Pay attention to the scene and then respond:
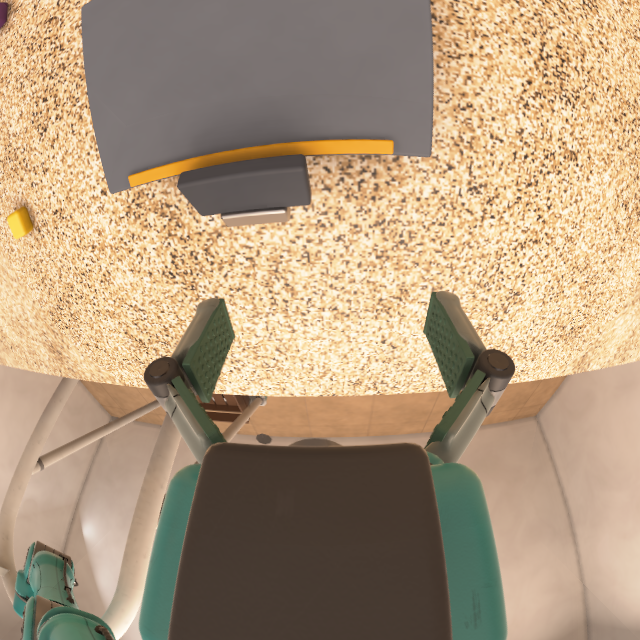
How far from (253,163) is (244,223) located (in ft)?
0.131

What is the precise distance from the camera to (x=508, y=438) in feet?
6.427

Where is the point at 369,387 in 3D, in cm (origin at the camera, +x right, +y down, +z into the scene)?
(5.6, 7.7, 31.8)

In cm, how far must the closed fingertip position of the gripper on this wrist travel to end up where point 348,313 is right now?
11.5

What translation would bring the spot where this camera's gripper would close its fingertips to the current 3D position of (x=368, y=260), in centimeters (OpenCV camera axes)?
(3.3, -4.3, 7.8)

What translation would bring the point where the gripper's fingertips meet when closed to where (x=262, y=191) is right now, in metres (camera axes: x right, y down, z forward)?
(-0.030, -0.056, -0.016)

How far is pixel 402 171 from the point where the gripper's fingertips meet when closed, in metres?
0.113

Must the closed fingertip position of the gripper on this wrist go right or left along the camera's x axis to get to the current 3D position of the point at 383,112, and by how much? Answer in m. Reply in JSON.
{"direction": "right", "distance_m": 0.025}

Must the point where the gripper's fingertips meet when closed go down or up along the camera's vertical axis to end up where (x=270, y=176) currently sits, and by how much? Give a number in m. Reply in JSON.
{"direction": "up", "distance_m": 0.058}

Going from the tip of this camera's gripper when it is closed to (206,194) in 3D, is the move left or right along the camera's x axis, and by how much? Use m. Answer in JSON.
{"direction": "left", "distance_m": 0.057}

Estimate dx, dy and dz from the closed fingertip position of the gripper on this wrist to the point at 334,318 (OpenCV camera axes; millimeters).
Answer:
(9, 2, 117)

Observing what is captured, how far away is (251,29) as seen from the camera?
78 millimetres

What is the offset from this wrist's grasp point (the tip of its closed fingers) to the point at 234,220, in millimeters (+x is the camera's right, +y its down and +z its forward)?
(-48, -49, 3)

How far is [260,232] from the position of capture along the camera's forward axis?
202 mm

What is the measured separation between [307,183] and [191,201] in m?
0.057

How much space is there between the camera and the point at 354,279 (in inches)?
8.91

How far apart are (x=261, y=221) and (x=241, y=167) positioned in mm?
37

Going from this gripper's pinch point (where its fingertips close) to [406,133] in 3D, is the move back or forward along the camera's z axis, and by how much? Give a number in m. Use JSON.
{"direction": "back", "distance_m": 0.026}

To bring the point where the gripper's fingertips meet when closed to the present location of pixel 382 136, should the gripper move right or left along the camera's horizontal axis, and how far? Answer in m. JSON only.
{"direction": "right", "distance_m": 0.025}

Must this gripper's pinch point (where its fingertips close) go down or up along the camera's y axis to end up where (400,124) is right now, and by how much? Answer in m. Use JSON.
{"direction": "up", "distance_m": 0.087}
